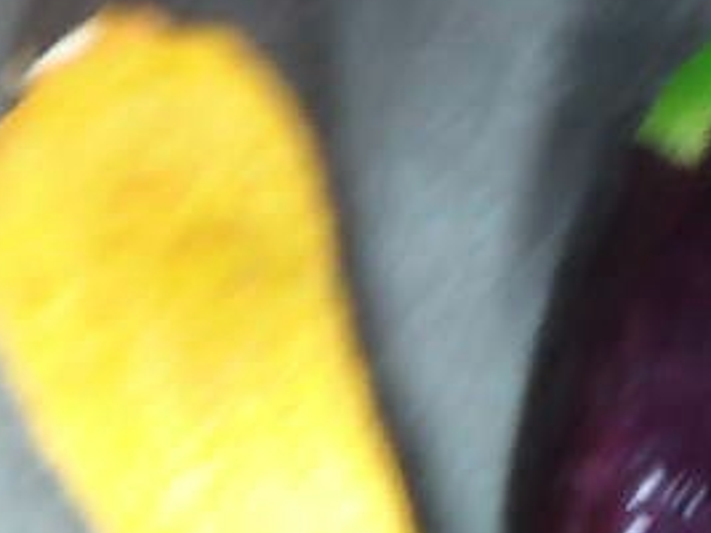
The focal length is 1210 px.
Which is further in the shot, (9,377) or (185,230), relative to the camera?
(9,377)

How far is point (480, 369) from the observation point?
19.6cm

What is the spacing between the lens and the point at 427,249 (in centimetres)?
18.8

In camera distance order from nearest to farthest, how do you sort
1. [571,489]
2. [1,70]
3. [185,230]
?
[185,230], [1,70], [571,489]

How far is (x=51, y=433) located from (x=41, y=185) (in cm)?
3.3

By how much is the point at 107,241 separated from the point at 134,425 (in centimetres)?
2.2

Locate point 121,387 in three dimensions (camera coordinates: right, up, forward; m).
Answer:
(-0.027, -0.014, 0.138)

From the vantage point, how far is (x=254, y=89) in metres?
0.142

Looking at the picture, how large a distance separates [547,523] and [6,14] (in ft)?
0.354

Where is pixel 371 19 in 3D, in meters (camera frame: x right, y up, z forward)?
(0.002, 0.035, 0.177)

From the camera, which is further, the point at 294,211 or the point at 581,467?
the point at 581,467

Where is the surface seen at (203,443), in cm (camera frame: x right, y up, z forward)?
(-1.8, -2.1, 14.0)

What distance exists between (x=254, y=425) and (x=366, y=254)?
49mm

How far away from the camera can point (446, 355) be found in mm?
193

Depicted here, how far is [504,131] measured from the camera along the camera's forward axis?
18.8 cm

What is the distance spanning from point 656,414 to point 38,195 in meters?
0.093

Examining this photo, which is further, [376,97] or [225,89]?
[376,97]

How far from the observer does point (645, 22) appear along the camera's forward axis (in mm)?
191

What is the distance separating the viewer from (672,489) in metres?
0.178

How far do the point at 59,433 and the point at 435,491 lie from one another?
74mm

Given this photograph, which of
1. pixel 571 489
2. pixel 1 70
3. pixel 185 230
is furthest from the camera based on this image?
pixel 571 489

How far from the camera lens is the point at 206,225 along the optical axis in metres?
0.137

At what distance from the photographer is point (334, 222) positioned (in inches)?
7.15
